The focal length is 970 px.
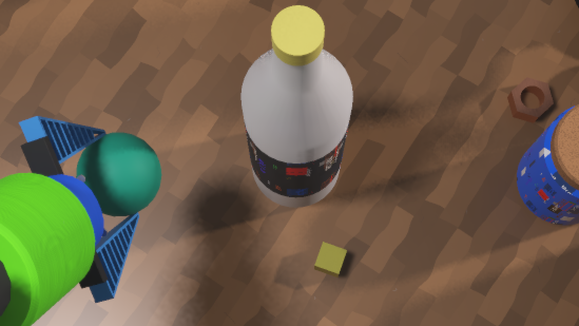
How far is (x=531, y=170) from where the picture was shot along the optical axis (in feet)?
2.56

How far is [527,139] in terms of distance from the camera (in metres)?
0.84

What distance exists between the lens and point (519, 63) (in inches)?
33.85

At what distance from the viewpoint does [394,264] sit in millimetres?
815

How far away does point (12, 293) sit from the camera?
18.39 inches
